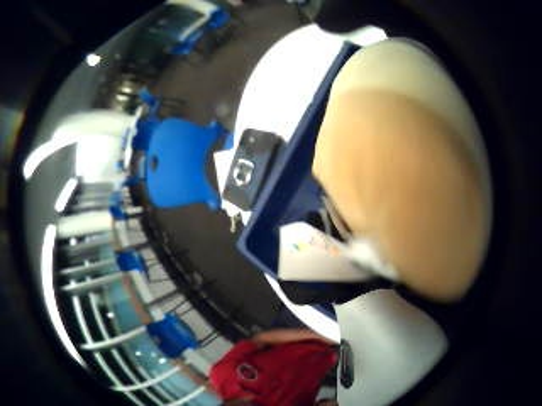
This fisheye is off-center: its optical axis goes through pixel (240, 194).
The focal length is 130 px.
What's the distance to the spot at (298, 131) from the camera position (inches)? Its depth is about 6.2 in.
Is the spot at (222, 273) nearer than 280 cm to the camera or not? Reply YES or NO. YES
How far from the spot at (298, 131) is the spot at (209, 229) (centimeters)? Estimated: 140.8 cm.
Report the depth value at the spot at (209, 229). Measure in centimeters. 141.2 cm or so.
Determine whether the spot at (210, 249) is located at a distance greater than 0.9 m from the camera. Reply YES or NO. YES
